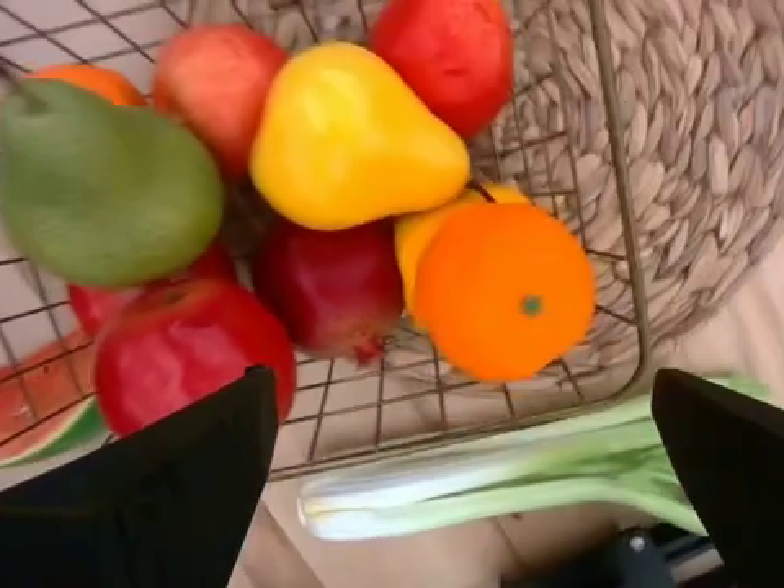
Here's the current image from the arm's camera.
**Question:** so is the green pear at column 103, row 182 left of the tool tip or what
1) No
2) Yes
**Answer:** 2

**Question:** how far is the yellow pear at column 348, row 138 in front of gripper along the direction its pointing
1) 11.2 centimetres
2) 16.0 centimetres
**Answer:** 1

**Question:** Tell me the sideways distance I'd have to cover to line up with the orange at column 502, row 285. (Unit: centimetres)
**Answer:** Right 1.7 centimetres.

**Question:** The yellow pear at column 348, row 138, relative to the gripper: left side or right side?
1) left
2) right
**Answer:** 1

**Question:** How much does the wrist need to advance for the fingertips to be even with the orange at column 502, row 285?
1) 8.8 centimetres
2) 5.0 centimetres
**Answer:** 1

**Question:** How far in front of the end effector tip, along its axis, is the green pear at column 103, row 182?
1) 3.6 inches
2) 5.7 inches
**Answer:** 1

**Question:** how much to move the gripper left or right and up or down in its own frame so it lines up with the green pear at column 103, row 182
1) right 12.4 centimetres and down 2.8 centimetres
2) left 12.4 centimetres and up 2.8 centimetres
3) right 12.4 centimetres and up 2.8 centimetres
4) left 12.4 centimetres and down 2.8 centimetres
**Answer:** 2

